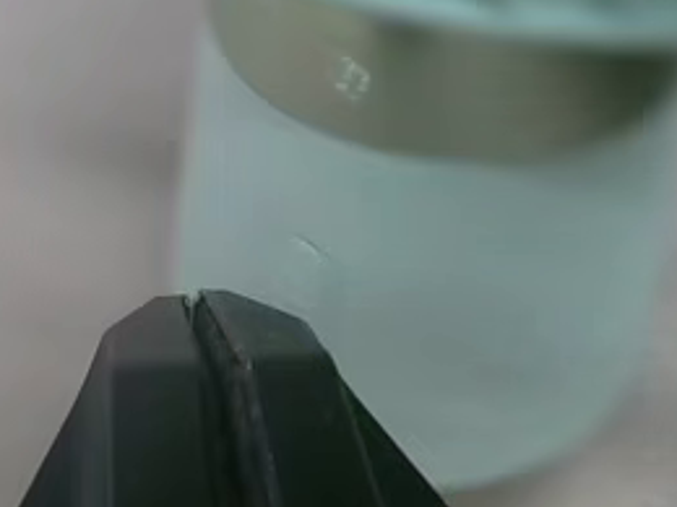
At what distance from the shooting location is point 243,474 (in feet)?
0.219

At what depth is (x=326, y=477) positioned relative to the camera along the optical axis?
67 millimetres

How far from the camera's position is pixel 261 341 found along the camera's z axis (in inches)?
3.04

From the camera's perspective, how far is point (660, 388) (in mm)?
188

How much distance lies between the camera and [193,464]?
6.6cm

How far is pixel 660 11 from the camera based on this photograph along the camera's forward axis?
78 mm

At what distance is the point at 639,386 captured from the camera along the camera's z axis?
0.615 feet

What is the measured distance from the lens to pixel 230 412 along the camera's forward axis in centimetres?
7.1
